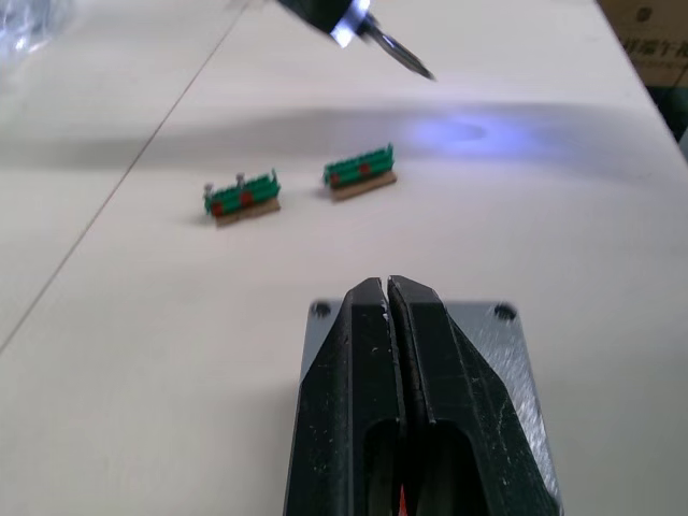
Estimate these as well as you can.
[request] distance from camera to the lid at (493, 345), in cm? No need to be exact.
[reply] 14 cm
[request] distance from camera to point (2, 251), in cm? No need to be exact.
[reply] 27 cm
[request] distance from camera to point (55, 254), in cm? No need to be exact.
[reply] 26 cm
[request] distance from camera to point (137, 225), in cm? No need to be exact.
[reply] 27 cm
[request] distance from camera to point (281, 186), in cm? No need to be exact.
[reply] 29 cm
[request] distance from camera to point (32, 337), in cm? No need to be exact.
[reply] 22 cm
